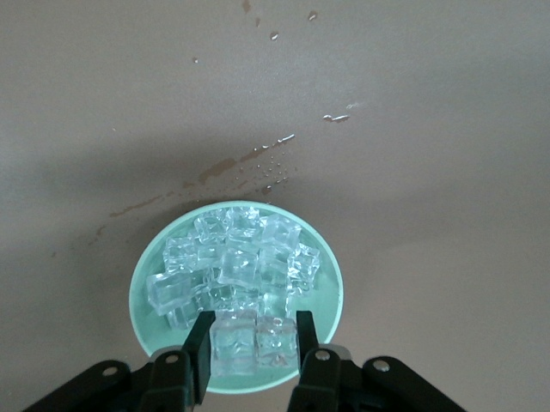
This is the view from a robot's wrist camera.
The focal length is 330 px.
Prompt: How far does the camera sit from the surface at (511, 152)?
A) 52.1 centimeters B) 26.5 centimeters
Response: B

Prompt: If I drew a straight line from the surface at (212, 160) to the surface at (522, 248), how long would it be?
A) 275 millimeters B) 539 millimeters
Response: A

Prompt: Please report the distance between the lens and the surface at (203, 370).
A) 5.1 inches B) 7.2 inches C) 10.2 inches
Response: A

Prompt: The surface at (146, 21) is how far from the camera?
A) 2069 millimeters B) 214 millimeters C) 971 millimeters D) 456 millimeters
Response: B

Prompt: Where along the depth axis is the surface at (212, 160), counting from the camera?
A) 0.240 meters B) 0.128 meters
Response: A

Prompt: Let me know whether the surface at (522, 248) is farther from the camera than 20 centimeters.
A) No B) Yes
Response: B

